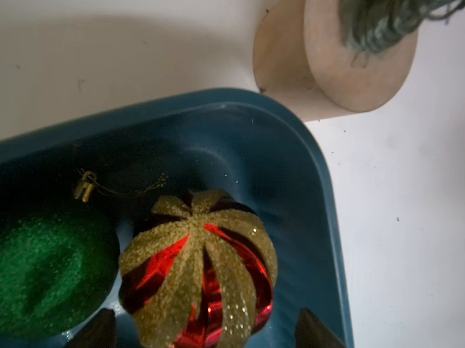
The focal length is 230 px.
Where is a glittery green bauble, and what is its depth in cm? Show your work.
Position in the image: (43, 271)
Edge pixels: (25, 213), (61, 331)
Size in the image = sqrt((61 - 25)**2 + (331 - 213)**2) = 123 px
True size ~ 4.8 cm
Depth = focal length * true size / size in the image = 230 * 4.8 / 123 = 9.0 cm
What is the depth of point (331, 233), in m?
0.10
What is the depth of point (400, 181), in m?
0.20
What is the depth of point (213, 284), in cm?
8.8
